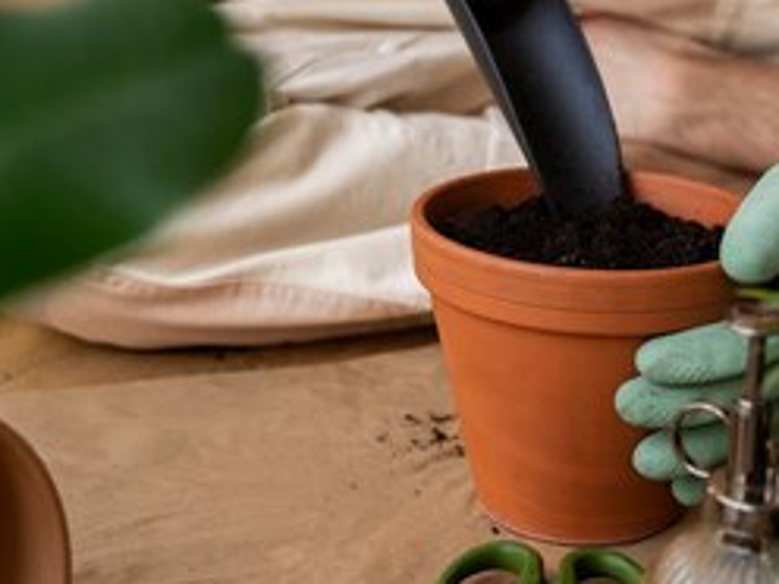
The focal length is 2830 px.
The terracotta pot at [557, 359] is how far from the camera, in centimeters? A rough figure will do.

113

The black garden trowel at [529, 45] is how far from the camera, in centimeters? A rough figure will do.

123

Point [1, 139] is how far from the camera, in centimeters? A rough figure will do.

66

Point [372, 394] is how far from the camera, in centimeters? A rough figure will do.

132

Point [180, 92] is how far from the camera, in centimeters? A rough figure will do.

66

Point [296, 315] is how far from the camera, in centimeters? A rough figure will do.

137

